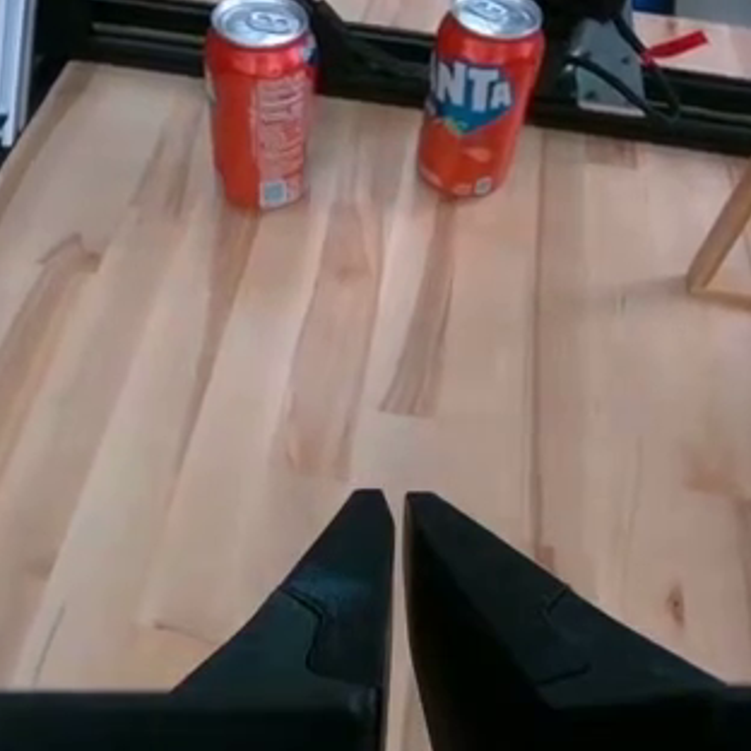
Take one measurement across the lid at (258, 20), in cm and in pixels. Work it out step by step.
True size: about 5.3 cm
Endpoints: (213, 20), (306, 20)
Apparent size = 306 - 213 = 93 px
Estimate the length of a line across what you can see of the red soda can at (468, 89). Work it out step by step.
True size: about 5.9 cm
Endpoints: (432, 81), (526, 102)
Apparent size = sqrt((526 - 432)^2 + (102 - 81)^2) = 96 px
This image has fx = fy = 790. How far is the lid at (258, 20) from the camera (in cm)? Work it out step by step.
Depth = focal length * true size / apparent size = 790 * 5.3 / 93 = 45.0 cm
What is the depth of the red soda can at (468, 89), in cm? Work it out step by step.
Depth = focal length * true size / apparent size = 790 * 5.9 / 96 = 48.6 cm
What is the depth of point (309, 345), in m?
0.47
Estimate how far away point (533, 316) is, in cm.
48.6
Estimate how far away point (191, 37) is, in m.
0.62
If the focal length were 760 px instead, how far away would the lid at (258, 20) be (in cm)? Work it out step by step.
Depth = focal length * true size / apparent size = 760 * 5.3 / 93 = 43.3 cm
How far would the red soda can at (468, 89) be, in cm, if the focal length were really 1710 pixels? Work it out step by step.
Depth = focal length * true size / apparent size = 1710 * 5.9 / 96 = 105.1 cm
